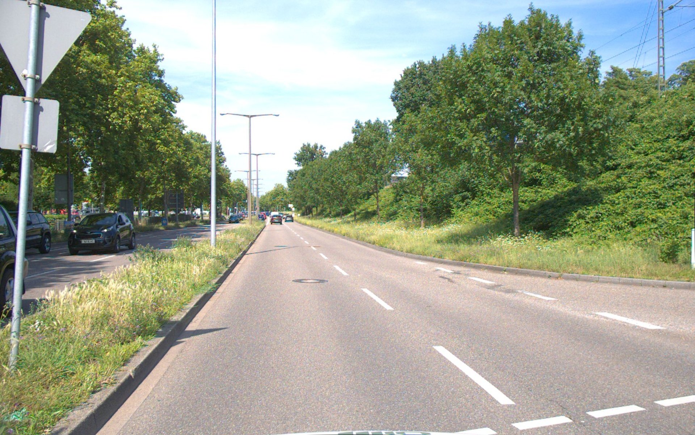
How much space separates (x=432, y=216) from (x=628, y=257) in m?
27.7

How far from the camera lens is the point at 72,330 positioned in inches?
226

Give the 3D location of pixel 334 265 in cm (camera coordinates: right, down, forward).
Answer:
(-58, 149, 1772)

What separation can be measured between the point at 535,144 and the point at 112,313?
16.8m

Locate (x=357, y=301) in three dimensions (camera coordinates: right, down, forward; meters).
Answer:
(0.08, 1.45, 10.09)

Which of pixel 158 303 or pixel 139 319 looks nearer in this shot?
pixel 139 319

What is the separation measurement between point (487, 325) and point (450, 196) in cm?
3325

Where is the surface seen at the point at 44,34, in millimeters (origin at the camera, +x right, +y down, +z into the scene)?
(-2523, -1395, 4774)

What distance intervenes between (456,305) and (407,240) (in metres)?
15.8

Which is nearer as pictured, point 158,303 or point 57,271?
point 158,303

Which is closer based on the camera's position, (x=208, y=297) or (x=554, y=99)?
(x=208, y=297)

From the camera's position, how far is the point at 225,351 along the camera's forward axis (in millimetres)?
6314

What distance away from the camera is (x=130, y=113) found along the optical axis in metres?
32.5

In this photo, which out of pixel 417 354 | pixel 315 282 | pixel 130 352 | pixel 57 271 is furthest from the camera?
pixel 57 271

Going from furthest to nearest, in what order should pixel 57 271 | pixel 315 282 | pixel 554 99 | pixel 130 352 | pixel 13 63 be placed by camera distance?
pixel 554 99, pixel 57 271, pixel 315 282, pixel 130 352, pixel 13 63

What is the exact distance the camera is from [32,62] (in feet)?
15.5

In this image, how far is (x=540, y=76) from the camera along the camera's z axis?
1955 cm

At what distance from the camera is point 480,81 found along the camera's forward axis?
2223cm

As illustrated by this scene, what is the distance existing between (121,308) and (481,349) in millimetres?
4252

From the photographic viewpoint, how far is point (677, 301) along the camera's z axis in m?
10.6

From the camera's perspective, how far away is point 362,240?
1302 inches

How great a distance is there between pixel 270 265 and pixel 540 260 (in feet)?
25.3

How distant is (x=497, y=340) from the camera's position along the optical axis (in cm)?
699
